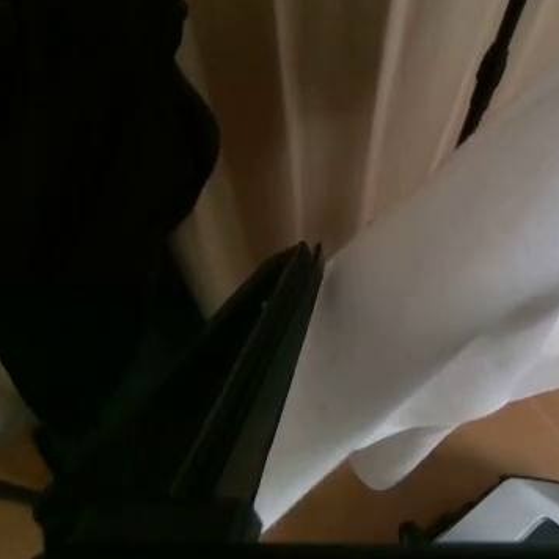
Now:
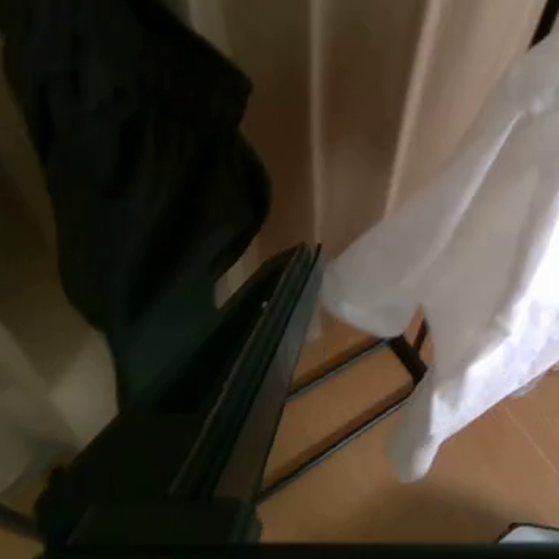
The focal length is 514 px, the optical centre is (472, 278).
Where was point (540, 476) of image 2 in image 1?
[531, 427]
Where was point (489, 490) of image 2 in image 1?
[479, 441]
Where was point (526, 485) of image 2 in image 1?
[517, 436]
